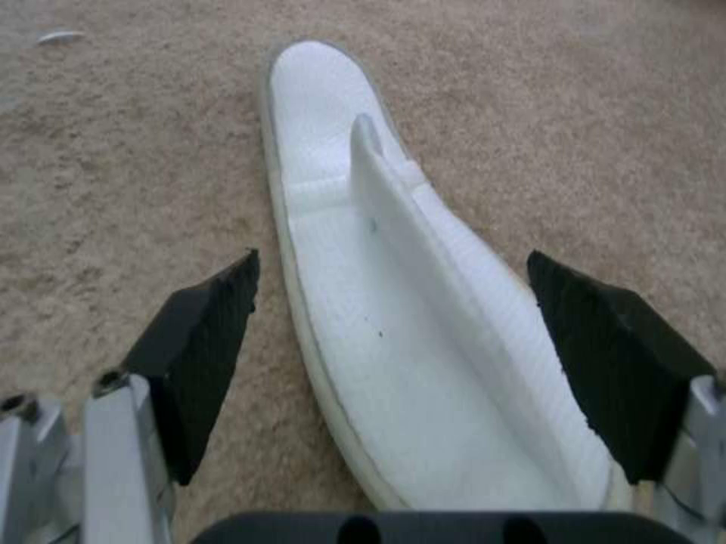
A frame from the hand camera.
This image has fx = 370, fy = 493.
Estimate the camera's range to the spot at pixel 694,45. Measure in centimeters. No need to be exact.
44 cm
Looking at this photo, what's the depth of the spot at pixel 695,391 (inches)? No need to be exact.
3 in
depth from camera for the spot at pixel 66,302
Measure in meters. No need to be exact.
0.17 m
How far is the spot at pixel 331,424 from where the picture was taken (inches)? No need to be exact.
6 in
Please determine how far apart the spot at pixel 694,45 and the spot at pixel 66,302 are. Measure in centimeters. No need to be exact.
64 cm
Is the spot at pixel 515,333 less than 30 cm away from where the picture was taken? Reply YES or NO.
YES
